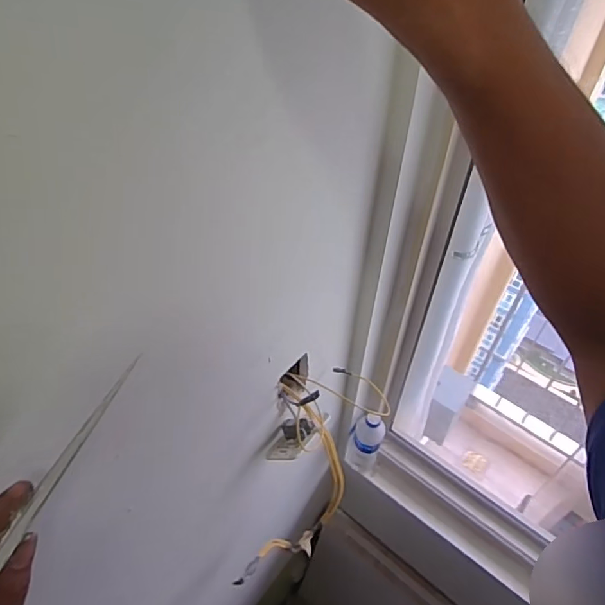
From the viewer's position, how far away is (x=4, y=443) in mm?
328

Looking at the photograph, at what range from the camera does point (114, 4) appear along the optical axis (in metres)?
0.260

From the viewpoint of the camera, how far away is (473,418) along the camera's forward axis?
239.3 cm

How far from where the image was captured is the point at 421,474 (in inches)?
44.18

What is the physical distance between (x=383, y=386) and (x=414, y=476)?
1.032 feet

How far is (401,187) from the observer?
58.0 cm

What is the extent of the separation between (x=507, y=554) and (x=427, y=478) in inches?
8.29

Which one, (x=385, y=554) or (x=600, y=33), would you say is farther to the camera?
(x=385, y=554)

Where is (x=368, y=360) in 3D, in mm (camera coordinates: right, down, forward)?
(119, 104, 867)

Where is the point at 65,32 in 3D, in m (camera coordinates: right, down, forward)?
(-0.125, -0.143, 0.256)

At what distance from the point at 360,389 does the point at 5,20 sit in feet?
2.643

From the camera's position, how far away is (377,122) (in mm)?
499

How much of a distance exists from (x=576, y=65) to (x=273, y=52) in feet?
3.553

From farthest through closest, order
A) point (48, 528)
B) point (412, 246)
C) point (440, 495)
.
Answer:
point (440, 495), point (412, 246), point (48, 528)

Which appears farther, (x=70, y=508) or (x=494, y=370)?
(x=494, y=370)

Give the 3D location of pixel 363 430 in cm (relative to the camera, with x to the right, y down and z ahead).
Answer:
(12.9, 26.8, 102.3)

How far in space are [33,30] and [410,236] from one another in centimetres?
53.0

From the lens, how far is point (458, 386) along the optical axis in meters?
1.993

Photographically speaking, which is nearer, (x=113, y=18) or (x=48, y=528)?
(x=113, y=18)

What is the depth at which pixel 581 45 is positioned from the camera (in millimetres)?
1062

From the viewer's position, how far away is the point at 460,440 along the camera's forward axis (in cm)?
247.4

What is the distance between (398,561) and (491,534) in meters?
0.345

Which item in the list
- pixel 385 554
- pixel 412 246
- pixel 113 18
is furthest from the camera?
pixel 385 554
